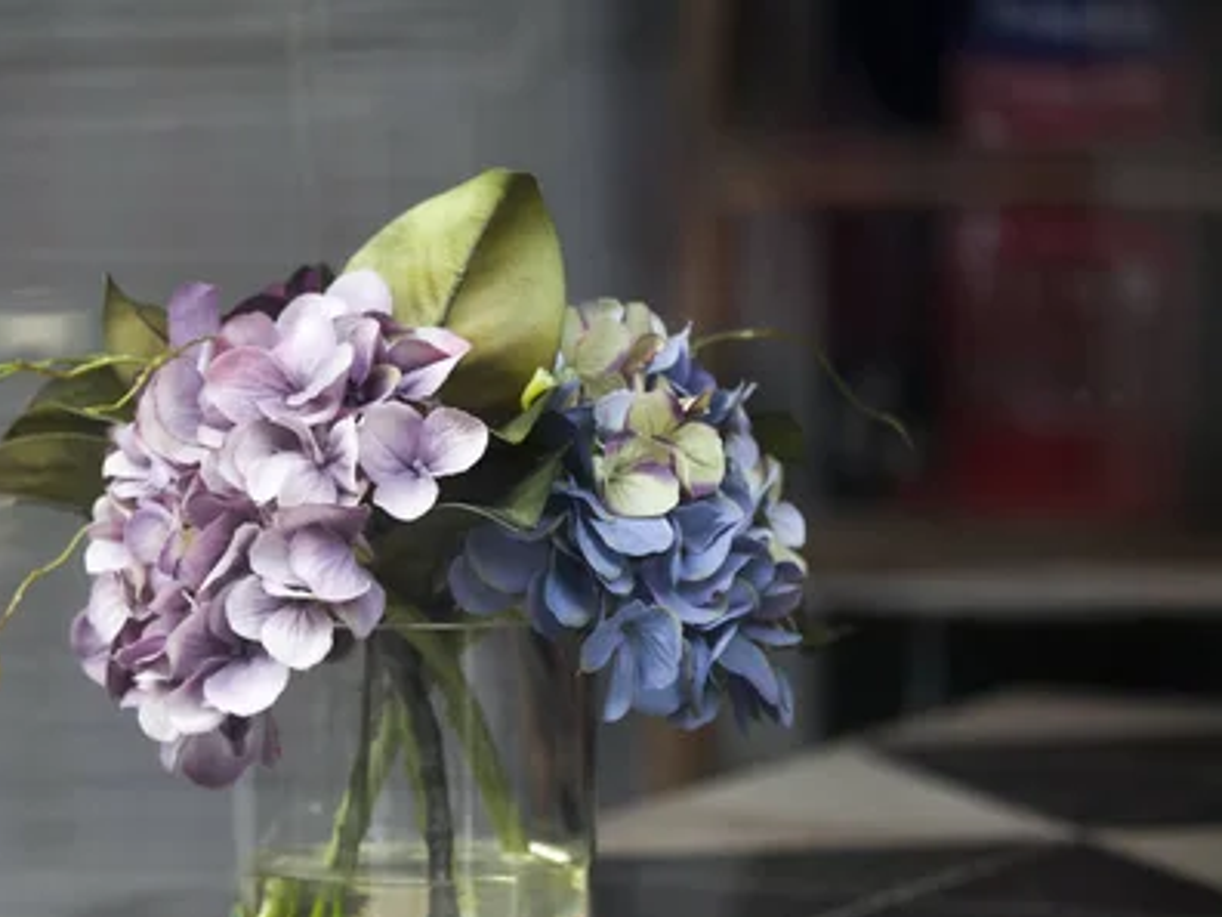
In the real world, how wide is the blue hydrangea at pixel [652, 532] (cm)? Number only. -> 11
Length of the lavender flower cluster at pixel [257, 507] (longest side) (cm)? Number only. -> 15
